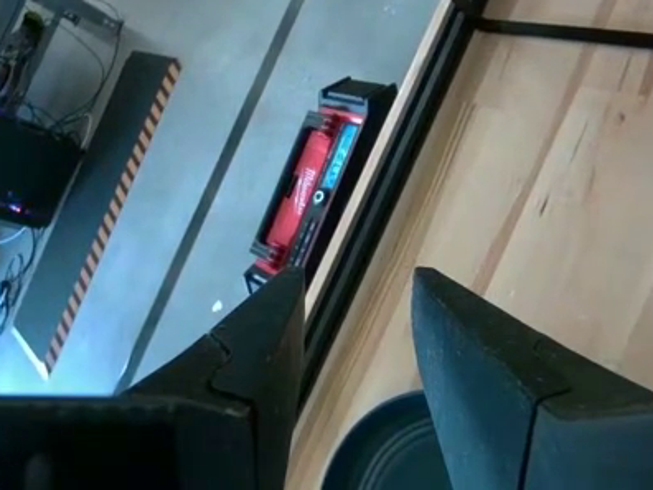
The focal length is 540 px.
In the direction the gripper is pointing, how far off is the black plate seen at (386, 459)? about 7.1 in
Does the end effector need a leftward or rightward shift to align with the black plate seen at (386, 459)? right
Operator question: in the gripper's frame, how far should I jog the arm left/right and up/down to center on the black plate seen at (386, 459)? right by 1.5 in, down by 9.1 in
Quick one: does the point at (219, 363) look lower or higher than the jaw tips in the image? lower
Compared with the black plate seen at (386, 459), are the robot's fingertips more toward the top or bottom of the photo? top
